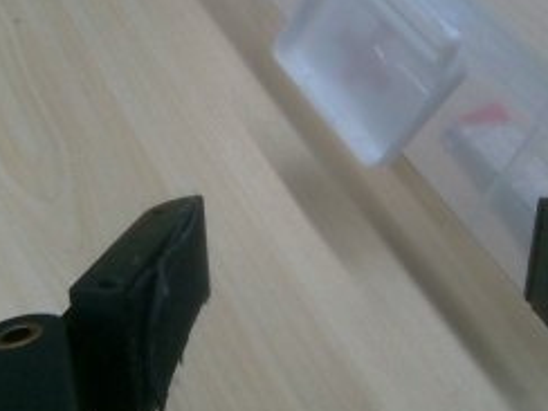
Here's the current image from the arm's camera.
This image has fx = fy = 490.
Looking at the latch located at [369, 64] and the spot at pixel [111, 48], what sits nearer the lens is the latch located at [369, 64].
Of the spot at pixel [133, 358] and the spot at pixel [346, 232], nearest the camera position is the spot at pixel [133, 358].
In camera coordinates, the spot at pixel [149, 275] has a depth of 7.4 cm.
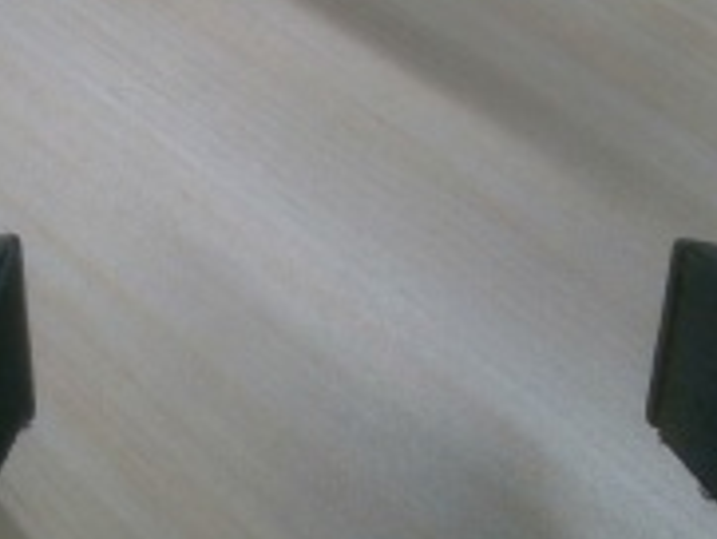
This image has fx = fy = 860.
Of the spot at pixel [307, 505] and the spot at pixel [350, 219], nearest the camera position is the spot at pixel [307, 505].
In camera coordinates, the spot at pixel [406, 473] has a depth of 13.0 cm.
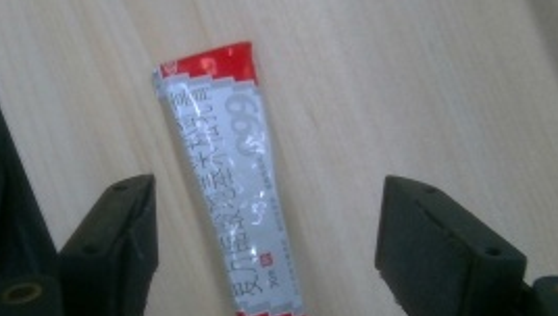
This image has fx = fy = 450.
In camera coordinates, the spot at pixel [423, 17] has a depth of 16.1 cm.
